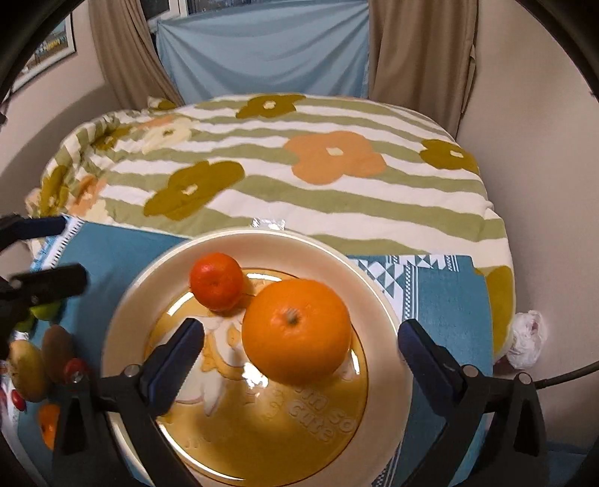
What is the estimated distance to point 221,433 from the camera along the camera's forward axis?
109 mm

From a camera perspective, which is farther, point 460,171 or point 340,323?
point 460,171

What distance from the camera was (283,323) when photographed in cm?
10.5

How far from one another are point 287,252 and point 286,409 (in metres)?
0.107

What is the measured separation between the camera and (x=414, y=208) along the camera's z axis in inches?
18.15

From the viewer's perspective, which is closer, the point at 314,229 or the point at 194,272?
the point at 194,272

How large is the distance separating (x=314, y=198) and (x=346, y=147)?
0.235 m

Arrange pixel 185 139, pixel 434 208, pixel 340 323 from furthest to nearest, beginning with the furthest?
1. pixel 185 139
2. pixel 434 208
3. pixel 340 323

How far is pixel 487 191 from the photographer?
65.6cm

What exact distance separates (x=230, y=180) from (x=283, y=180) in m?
0.136

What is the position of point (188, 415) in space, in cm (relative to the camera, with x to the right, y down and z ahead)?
(-7.6, 10.8, 11.4)

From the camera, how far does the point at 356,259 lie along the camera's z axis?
0.615 feet

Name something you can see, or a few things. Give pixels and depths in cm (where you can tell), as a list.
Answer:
- kiwi [56,350]
- small reddish tangerine [216,281]: 14.0 cm
- cream plate [127,311]: 13.0 cm
- pear [26,369]

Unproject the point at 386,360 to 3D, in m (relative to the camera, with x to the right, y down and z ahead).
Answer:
(0.050, 0.061, 0.117)

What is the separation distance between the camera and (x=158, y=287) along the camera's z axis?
0.151 meters

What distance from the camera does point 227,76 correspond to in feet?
3.338

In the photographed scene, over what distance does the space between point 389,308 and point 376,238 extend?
314 mm

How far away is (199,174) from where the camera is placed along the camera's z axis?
1.874ft
